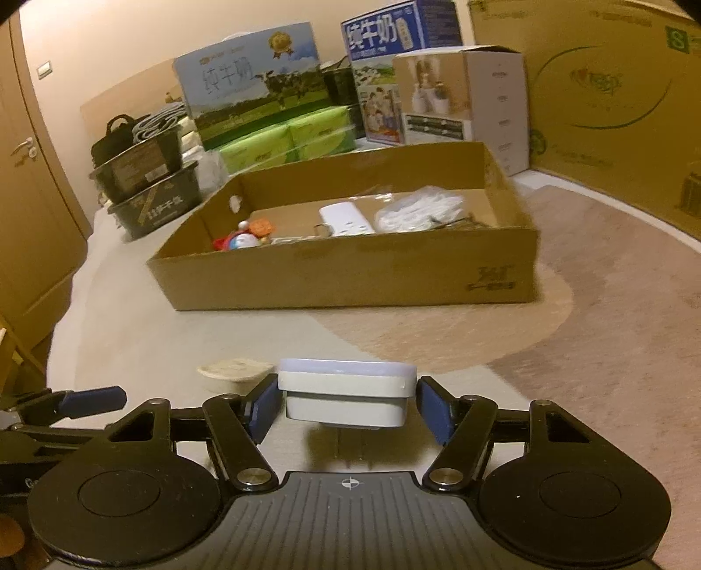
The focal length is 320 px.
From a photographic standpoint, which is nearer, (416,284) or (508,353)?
(508,353)

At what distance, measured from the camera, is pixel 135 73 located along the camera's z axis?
3.377 ft

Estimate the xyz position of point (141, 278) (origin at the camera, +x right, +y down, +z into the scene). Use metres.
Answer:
(-0.291, -0.036, 0.391)

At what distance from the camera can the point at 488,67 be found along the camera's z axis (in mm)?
284

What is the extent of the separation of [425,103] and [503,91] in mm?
104

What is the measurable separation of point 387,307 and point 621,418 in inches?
7.36

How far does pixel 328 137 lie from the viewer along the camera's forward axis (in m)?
0.555

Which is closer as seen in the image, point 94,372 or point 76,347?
point 94,372

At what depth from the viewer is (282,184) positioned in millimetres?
413

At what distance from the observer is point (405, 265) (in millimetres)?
218

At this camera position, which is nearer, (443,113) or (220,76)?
(443,113)

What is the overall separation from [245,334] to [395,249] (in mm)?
140

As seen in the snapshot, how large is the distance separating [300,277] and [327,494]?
0.200 meters

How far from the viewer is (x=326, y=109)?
550 millimetres

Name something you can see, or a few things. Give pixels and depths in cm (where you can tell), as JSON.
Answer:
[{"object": "white charger", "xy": [346, 219], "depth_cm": 32.8}, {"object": "white plug-in adapter", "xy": [346, 392], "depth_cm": 11.9}, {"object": "box", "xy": [351, 276], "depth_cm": 23.3}, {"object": "small toy", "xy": [243, 239], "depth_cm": 29.0}, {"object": "wooden door", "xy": [26, 175]}]

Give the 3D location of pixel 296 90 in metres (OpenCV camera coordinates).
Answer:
(-0.103, -0.410, 0.528)

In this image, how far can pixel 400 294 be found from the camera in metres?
0.237

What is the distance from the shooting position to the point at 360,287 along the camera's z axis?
239 mm
